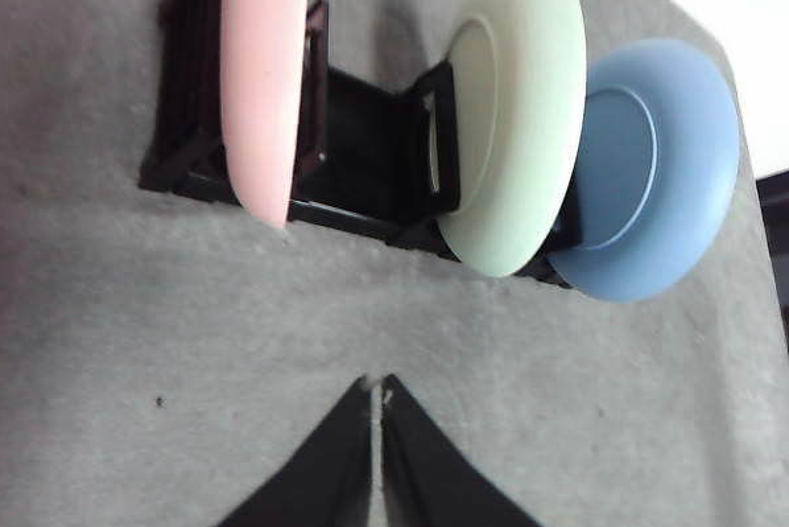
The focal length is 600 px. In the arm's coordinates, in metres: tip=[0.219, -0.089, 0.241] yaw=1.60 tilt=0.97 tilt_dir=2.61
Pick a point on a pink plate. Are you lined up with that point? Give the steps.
Pink plate: at (263, 66)
Where the gripper would land, going straight down: (92, 467)
Offset right in the image ≈ -0.004 m
Offset up in the image ≈ 0.125 m
Image right, in the arm's axes = (cos(yaw), sin(yaw)) = (cos(1.60), sin(1.60)) = (-0.029, 1.000)
Image up, in the arm's axes = (-sin(yaw), cos(yaw)) = (-1.000, -0.029)
Move = offset right × image right + offset up × image up = -0.004 × (-0.029, 1.000) + 0.125 × (-1.000, -0.029) = (-0.125, -0.008) m
Goal = tip + move = (0.219, -0.089) + (-0.125, -0.008) = (0.094, -0.097) m
Length of the move = √((-0.125)² + (-0.008)²) = 0.125 m
Lined up (within 0.02 m)? 0.125 ≥ 0.02, so no
